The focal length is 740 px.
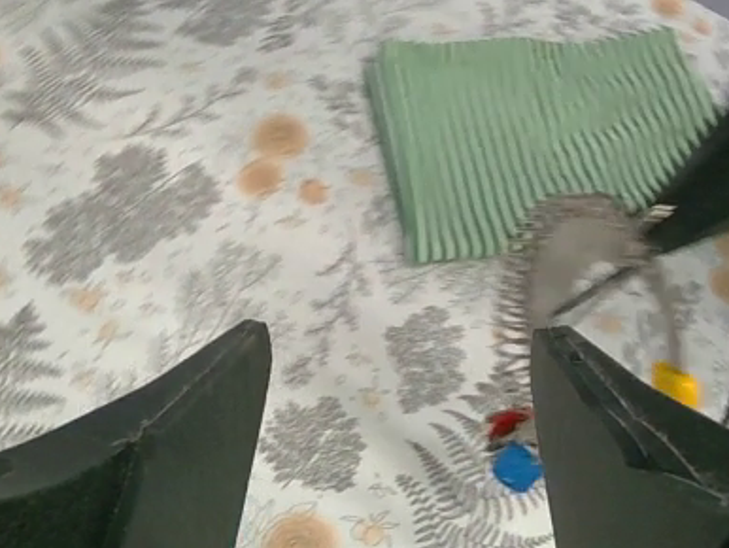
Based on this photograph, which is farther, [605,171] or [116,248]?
[605,171]

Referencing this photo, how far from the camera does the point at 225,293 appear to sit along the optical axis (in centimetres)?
48.5

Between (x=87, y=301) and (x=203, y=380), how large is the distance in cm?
39.4

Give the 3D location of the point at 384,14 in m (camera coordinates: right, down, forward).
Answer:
(0.017, -0.222, 0.620)

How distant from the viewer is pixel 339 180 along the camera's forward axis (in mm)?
535

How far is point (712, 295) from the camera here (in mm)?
521

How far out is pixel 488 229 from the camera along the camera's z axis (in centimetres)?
51.5

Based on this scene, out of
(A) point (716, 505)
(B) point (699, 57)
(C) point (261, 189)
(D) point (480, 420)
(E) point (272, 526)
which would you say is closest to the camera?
(A) point (716, 505)

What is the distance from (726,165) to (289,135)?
406 millimetres

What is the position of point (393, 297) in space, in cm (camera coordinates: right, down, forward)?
(2.0, 1.5, 49.5)

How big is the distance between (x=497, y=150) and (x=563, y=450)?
0.449m

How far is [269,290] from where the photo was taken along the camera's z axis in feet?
1.603

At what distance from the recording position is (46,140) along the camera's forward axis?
52.7cm

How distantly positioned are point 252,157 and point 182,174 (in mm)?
50

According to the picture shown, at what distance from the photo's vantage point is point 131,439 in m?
0.088

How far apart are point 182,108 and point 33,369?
215mm

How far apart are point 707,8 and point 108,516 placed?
0.746m

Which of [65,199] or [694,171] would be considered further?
[65,199]

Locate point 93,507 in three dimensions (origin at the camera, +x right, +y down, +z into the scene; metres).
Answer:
(-0.026, 0.022, 0.072)

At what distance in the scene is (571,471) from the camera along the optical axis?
0.383ft

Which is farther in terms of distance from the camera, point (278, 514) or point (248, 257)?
point (248, 257)

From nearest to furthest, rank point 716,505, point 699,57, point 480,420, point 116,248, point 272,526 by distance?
point 716,505 → point 272,526 → point 480,420 → point 116,248 → point 699,57

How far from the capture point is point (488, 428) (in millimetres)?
460
